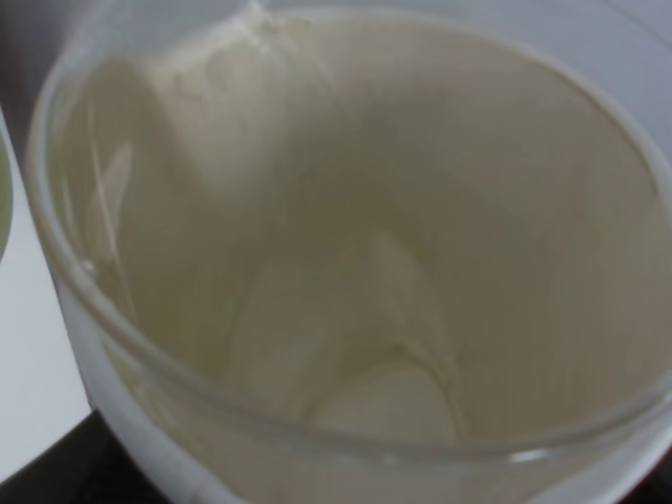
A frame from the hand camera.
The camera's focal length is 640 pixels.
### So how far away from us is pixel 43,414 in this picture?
23.4 cm.

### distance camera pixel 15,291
22.4 cm.

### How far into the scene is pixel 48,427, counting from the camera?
23.5 cm.

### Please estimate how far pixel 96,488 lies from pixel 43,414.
16.8 cm.

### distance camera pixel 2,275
22.1 cm.

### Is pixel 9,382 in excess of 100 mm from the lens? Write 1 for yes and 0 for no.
1

